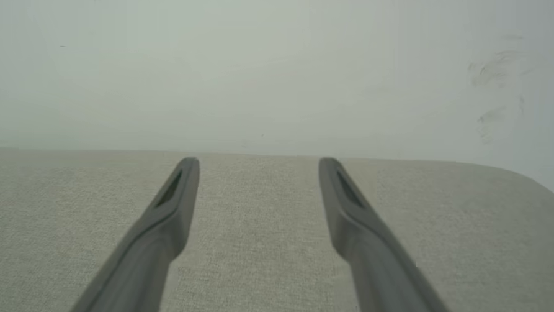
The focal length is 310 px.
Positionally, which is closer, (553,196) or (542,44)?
(553,196)

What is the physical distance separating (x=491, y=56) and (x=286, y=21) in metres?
0.371

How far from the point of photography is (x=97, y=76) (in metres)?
0.612

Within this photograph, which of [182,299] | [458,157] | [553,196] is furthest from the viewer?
[458,157]

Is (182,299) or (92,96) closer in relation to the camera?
(182,299)

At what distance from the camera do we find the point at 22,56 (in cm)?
60.1

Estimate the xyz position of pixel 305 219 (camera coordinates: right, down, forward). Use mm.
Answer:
(31, 69, 334)

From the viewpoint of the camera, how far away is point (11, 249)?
28.2cm

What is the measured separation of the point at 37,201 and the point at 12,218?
35 millimetres

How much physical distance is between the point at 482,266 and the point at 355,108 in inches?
14.94

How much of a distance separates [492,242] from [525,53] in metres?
0.417

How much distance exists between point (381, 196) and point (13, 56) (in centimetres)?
78.1

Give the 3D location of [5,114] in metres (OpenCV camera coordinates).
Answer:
(-0.650, -0.099, 0.666)

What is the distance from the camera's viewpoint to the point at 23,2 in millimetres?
552

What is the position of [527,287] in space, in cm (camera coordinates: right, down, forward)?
(21.6, 11.3, 26.9)

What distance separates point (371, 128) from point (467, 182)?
23.2 cm

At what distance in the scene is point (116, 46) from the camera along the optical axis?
1.911 feet

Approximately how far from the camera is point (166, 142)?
2.200 ft

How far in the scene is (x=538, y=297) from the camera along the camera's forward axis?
0.260m

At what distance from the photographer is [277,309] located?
24.1 centimetres

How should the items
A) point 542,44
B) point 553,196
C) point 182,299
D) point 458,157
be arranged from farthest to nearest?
point 458,157, point 542,44, point 553,196, point 182,299

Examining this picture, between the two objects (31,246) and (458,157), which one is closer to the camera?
(31,246)

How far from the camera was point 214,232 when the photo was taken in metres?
0.312
